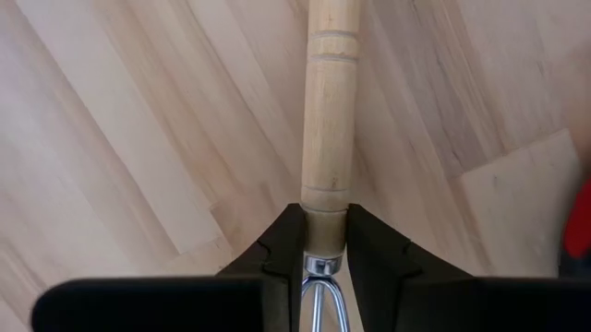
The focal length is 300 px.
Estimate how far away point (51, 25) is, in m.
0.110
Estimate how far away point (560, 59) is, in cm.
10.4
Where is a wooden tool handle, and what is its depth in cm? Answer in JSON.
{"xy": [333, 26], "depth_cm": 9.2}
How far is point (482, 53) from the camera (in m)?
0.105
